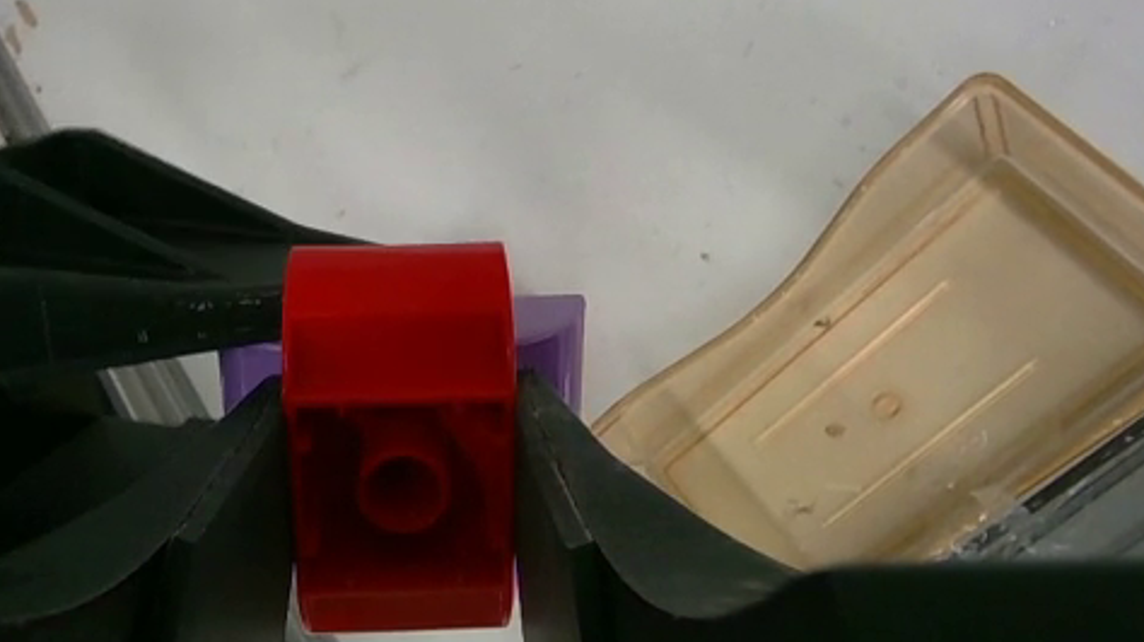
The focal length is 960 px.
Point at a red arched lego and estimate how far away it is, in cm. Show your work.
Pixel: (397, 334)
Edge pixels: (397, 248), (402, 629)
Span in pixels = sqrt((402 - 397)**2 + (629 - 248)**2) = 381 px
Real span ~ 5.6 cm
Depth = focal length * real span / span in pixels = 960 * 5.6 / 381 = 14.1 cm
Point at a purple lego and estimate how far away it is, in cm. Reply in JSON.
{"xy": [546, 322], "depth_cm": 15.9}
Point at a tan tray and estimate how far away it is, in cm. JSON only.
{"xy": [1002, 298], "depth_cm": 27.3}
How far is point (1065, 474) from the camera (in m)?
0.219
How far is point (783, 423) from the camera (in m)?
0.302
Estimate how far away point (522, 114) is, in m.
0.372
